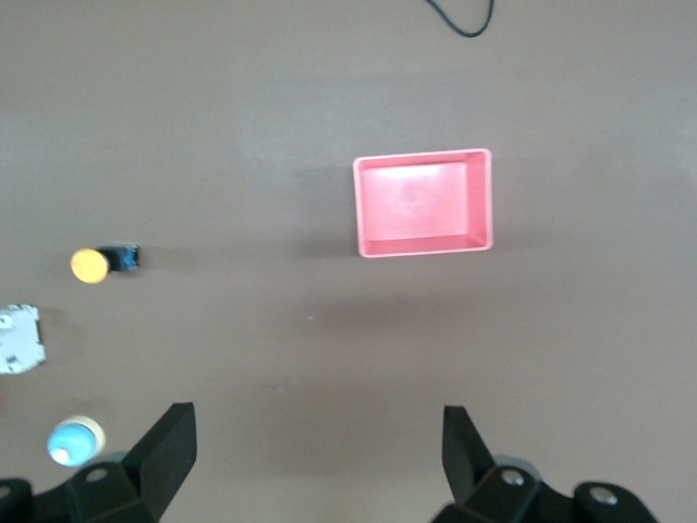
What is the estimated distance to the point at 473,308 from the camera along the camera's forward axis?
21.39 inches

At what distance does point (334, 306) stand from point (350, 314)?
0.073 feet

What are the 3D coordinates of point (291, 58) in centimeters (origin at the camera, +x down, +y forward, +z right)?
(-24.1, 49.3, -7.0)

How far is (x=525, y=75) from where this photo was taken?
1.611ft

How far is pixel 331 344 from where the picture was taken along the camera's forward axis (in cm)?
55.6

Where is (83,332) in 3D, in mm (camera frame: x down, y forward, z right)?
(93, 560, -359)

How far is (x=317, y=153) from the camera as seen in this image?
20.15 inches

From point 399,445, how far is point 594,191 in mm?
416

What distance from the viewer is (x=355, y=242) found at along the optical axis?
531mm

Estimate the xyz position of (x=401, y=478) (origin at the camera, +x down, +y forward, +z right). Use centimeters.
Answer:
(30.3, 58.9, 7.0)

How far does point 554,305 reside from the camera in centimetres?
54.0

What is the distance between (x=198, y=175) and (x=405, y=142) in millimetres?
257

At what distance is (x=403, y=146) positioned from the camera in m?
0.508

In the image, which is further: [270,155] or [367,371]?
[367,371]

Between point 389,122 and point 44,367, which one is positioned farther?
point 44,367

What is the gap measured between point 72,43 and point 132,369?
1.356ft

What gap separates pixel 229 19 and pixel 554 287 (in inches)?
20.19

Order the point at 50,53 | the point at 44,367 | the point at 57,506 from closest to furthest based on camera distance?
1. the point at 57,506
2. the point at 50,53
3. the point at 44,367

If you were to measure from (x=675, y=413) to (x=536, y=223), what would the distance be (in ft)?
1.078

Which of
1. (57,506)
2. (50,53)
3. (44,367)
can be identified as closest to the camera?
(57,506)

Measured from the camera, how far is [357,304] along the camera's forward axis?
54.5 centimetres

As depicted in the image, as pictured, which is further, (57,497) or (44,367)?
(44,367)

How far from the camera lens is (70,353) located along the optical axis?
565 millimetres
